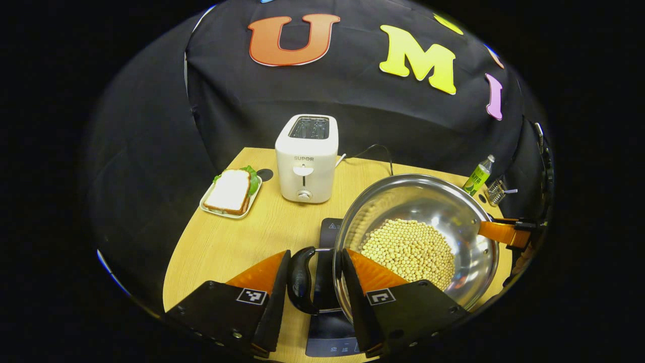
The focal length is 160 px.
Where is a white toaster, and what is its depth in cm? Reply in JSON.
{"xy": [307, 157], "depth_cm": 27.0}
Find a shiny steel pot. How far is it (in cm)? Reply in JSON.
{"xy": [418, 237], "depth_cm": 20.5}
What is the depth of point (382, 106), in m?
0.48
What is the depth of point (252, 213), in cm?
33.4
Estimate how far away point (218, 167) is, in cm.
61.6
